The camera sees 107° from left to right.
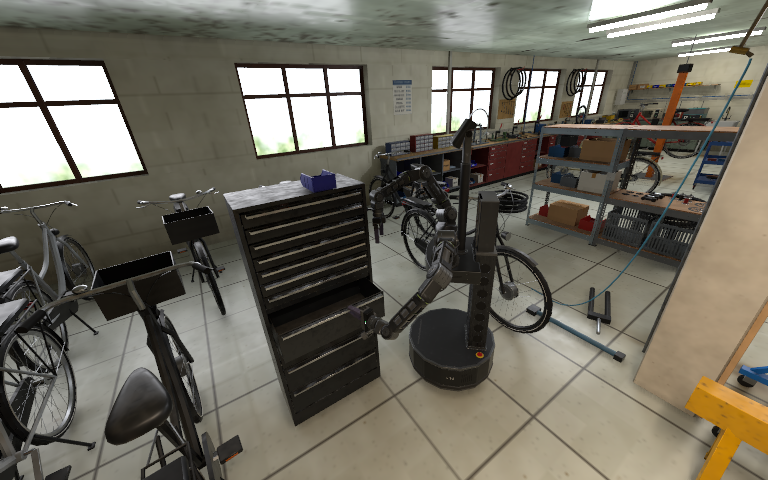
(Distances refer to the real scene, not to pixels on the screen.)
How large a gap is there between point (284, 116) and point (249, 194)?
3.623 metres

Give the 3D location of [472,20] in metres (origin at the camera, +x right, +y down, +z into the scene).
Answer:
(1.054, -2.615, 3.439)

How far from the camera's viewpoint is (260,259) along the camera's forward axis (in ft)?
4.248

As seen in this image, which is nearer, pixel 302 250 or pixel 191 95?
pixel 302 250

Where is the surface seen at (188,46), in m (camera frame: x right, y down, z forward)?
(-2.338, -2.314, 3.452)

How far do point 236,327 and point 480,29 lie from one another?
15.334ft

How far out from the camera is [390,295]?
2.914m

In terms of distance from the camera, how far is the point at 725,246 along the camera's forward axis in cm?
138.2

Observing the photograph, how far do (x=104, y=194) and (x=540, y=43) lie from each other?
708.4 centimetres

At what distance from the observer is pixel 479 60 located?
233.26 inches

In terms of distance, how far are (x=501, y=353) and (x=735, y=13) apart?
18.644 ft

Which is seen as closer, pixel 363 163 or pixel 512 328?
pixel 512 328

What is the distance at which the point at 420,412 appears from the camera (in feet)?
5.889

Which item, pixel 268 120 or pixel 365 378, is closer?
pixel 365 378

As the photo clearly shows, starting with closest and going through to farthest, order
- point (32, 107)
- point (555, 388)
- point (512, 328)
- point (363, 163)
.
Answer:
point (555, 388) < point (512, 328) < point (32, 107) < point (363, 163)

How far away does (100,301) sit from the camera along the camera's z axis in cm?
139.7

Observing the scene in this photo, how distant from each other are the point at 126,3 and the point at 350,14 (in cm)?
188.9

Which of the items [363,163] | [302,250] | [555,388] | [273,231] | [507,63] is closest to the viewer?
[273,231]

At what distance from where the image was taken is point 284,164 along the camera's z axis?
449.5cm

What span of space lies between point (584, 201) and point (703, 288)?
4238mm

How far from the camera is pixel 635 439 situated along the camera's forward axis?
159.1 centimetres

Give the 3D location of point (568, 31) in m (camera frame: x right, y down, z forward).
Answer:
(2.779, -3.141, 4.348)

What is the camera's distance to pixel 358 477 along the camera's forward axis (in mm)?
1498
